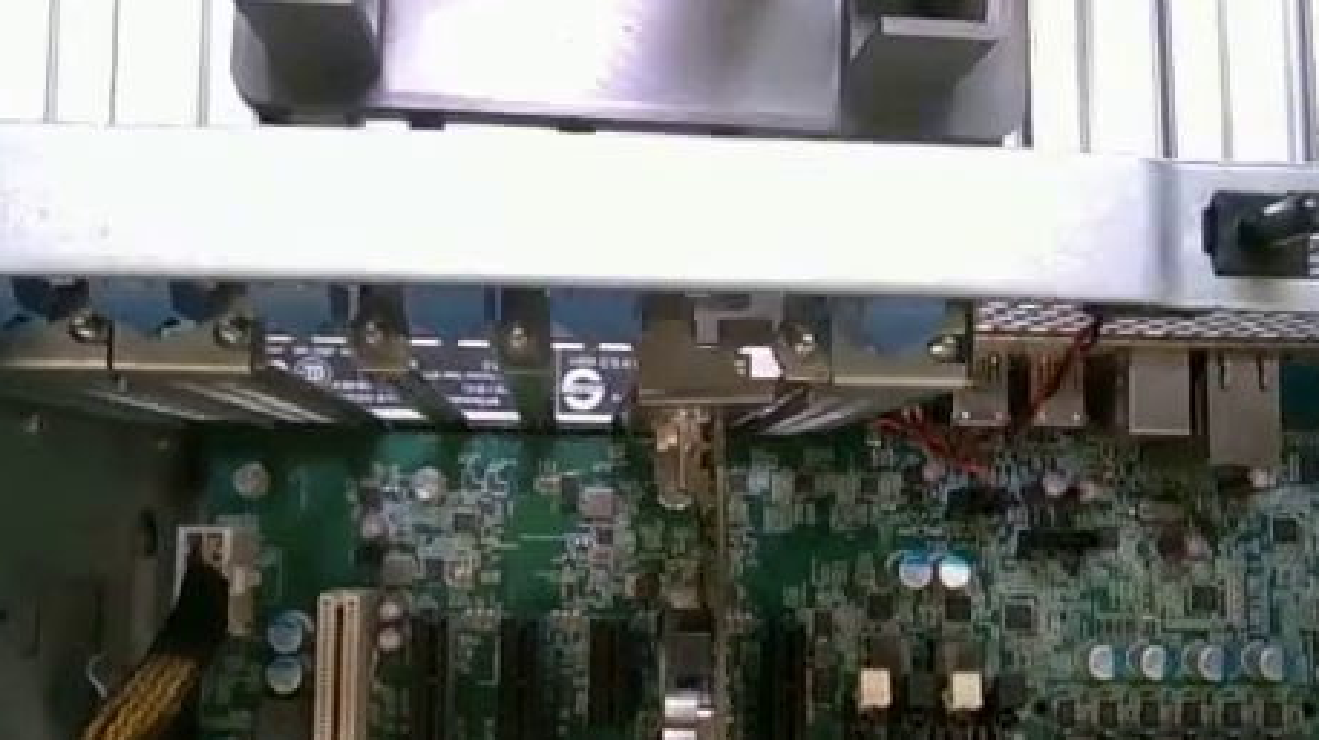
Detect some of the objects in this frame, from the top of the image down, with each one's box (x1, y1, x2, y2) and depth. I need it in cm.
1. blue capacitor: [896, 550, 936, 593]; 26.3 cm
2. blue capacitor: [265, 610, 311, 656]; 26.1 cm
3. blue capacitor: [1241, 642, 1287, 685]; 26.4 cm
4. blue capacitor: [1126, 642, 1169, 682]; 26.2 cm
5. blue capacitor: [1184, 642, 1230, 685]; 26.3 cm

